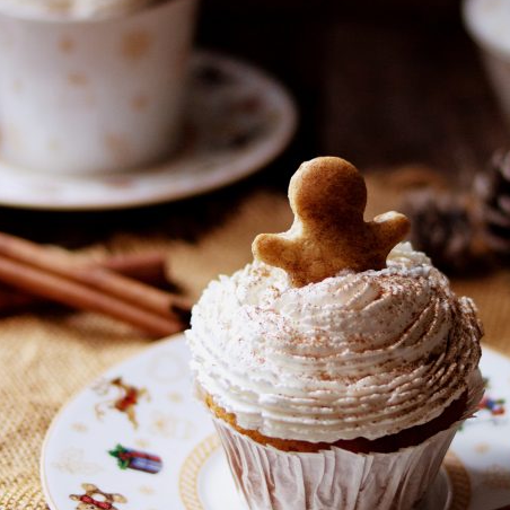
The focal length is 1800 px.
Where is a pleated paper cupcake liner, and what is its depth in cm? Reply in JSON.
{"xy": [332, 484], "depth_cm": 48.0}
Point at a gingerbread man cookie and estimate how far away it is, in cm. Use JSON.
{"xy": [330, 226], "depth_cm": 48.2}
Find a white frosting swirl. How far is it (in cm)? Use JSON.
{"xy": [334, 350], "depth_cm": 47.1}
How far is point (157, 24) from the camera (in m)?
0.680
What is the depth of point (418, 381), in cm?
47.2
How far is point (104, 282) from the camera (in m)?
0.618
